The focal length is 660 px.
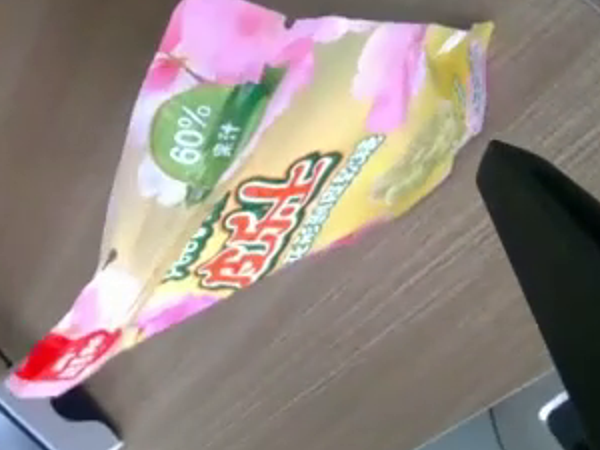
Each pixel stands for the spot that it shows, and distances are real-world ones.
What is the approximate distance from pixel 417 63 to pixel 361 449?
0.28m

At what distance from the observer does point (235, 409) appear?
45.9cm

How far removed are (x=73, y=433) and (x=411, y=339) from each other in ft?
0.95

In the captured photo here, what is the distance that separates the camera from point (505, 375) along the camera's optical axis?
366 millimetres

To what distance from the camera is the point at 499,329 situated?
35.9cm

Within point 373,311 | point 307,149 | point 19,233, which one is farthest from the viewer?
point 19,233

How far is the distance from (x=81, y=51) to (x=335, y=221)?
0.25 m

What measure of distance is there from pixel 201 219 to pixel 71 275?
328 mm

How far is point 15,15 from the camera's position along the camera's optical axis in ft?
1.40

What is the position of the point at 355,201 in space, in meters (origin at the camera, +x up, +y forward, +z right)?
(0.009, 0.253, 0.019)

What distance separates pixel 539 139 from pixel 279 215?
152 mm

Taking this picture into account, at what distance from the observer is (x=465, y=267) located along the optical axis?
355mm

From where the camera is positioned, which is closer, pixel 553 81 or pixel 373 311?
pixel 553 81

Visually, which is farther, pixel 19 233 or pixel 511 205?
pixel 19 233

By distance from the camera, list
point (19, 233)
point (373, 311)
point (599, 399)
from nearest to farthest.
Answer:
point (599, 399) → point (373, 311) → point (19, 233)

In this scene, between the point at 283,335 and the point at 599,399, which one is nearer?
the point at 599,399

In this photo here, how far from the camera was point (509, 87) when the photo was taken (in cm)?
31.9

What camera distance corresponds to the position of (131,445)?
52.5 centimetres

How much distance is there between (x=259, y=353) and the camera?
1.415 feet

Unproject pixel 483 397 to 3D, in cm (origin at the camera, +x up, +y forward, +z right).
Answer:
(-9.1, 37.6, 9.4)

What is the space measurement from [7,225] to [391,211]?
34.7 cm

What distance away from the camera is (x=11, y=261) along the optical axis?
52.0 centimetres

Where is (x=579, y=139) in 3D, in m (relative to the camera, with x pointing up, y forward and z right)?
(0.038, 0.314, 0.119)
